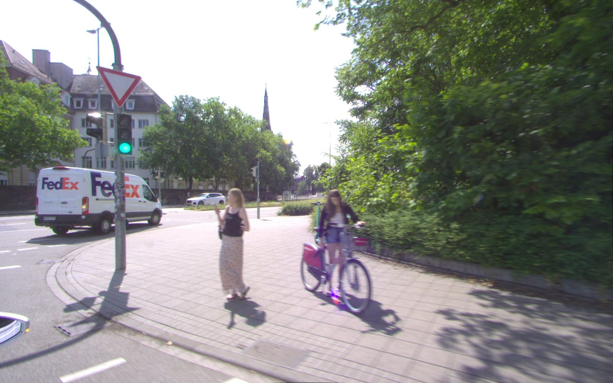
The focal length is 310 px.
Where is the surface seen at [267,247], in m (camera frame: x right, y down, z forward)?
(-1.10, 1.33, 8.72)

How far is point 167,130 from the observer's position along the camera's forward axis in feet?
153

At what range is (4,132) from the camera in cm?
2504

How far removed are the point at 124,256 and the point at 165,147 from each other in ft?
139

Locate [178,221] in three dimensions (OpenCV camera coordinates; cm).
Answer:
(-746, 133, 1823)

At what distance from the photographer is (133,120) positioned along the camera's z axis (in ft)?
21.0

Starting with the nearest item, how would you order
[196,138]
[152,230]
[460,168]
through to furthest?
[460,168] → [152,230] → [196,138]

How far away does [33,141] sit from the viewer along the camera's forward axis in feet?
88.6

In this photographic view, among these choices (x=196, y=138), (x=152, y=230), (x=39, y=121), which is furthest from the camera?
(x=196, y=138)

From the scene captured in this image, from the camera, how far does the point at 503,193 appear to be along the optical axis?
5.14m

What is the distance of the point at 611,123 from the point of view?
515 cm

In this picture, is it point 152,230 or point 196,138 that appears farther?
point 196,138

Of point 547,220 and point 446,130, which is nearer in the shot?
point 547,220

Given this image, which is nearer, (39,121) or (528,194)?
(528,194)

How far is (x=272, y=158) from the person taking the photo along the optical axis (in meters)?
63.6

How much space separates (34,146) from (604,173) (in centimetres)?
3589

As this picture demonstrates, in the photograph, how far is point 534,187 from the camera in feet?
15.9

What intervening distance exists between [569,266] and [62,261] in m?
10.2

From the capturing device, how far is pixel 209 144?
1883 inches

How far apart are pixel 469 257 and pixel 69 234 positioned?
13.9 meters

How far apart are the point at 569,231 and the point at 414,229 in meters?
2.37

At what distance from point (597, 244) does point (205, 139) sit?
52071mm

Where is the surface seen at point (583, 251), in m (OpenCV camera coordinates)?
(3.82, 0.71, 4.34)
